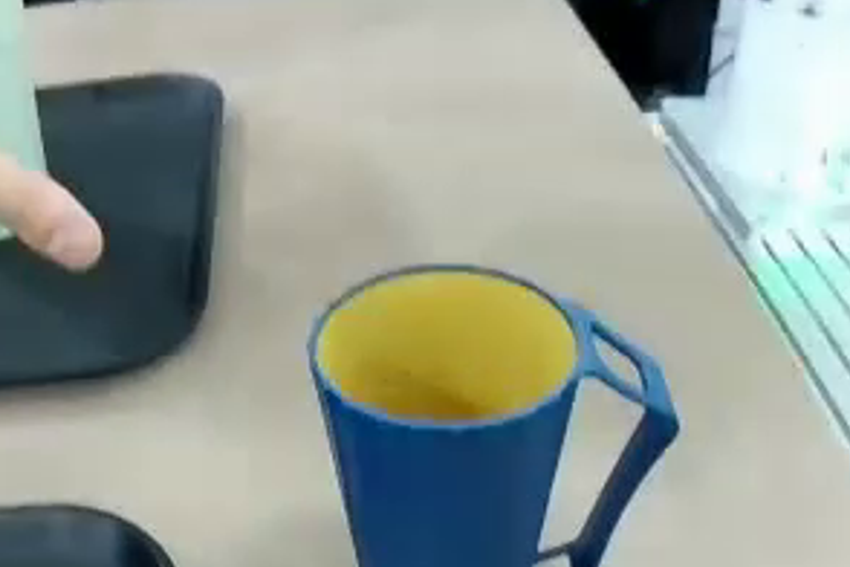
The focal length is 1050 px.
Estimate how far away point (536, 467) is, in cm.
28.7
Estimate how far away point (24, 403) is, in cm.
47.3
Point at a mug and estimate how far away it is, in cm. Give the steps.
Location: (446, 368)
Edge pixels: (341, 485), (671, 409)
Apparent size = sqrt((671 - 341)**2 + (485 - 409)**2) = 339 px
Actual size ~ 10.1 cm
Depth = focal length * actual size / apparent size = 1050 * 10.1 / 339 = 31.3 cm
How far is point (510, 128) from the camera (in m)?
0.66
